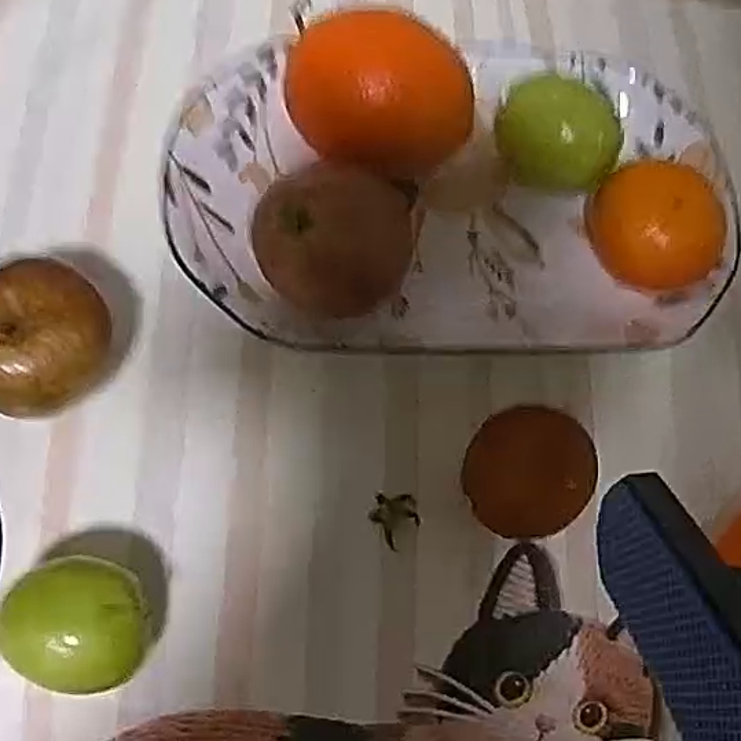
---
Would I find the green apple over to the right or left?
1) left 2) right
1)
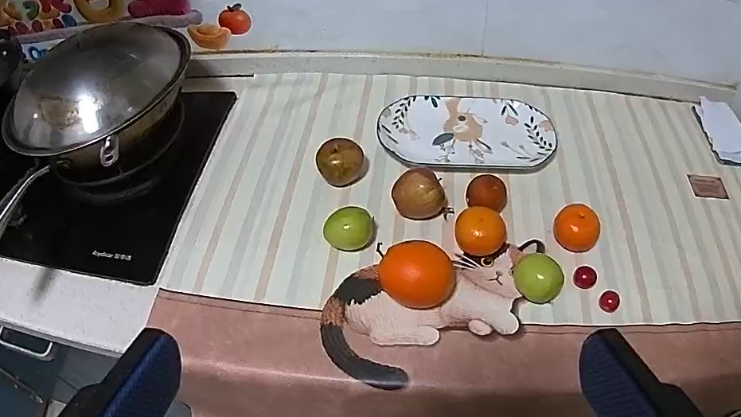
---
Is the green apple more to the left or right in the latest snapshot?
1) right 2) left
1)
